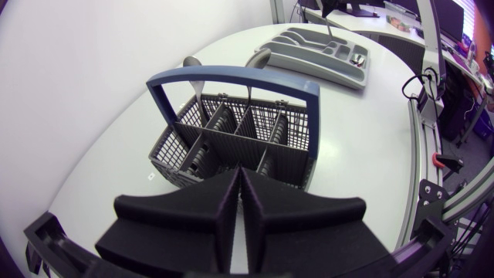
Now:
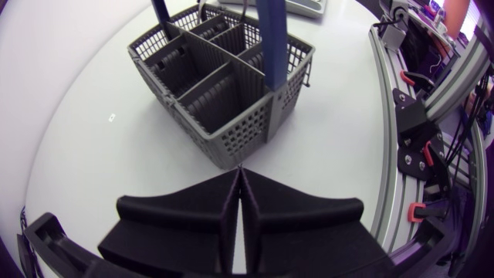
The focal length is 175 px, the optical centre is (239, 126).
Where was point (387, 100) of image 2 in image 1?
[414, 189]
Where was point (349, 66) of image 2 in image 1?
[384, 151]
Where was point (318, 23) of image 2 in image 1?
[360, 96]
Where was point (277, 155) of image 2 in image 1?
hidden
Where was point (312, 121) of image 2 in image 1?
hidden
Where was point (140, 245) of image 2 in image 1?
on the gripper
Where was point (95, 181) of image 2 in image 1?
hidden
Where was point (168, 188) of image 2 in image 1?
hidden
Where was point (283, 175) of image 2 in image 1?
hidden
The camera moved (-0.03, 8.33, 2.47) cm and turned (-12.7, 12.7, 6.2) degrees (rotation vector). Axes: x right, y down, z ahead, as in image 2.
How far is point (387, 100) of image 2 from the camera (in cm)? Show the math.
Match in image 1: (414, 189)
Lens distortion: too large to triangulate
Estimated depth: about 23.9 cm
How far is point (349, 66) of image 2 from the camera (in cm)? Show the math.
Match in image 1: (384, 151)
Lens distortion: too large to triangulate
Estimated depth: about 30.6 cm
